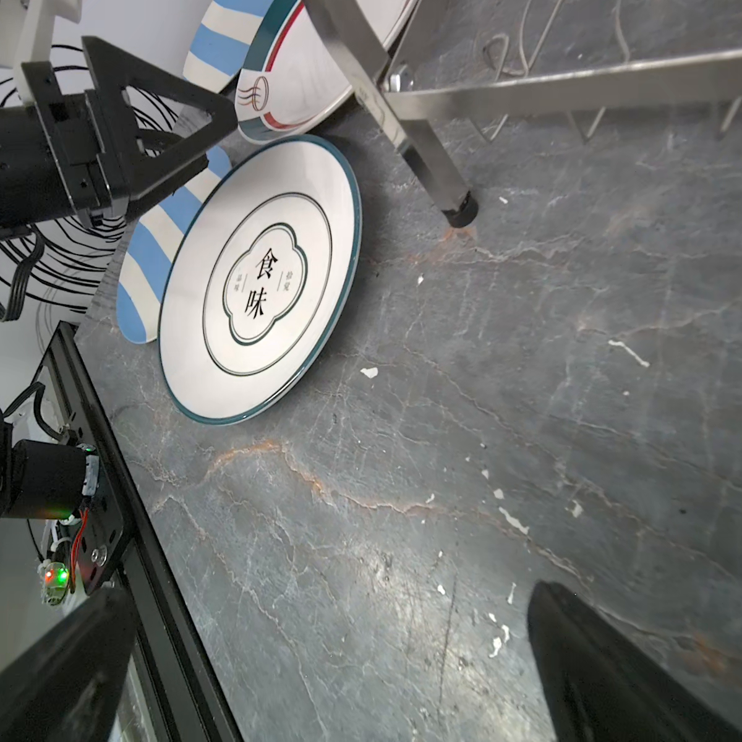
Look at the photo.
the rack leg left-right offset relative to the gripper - right: 0.8 cm
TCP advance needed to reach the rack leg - 11.2 cm
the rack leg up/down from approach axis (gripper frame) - up: 12.1 cm
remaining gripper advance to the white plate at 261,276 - 24.4 cm
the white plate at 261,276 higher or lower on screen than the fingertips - higher
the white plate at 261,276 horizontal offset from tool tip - left: 4.6 cm
